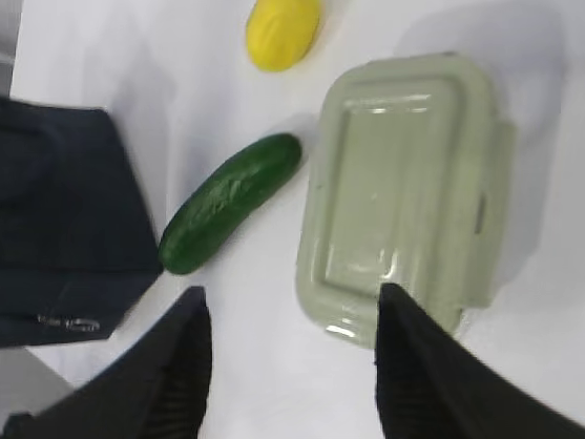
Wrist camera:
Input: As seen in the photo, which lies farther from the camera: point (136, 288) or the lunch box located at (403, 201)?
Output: Point (136, 288) is deeper.
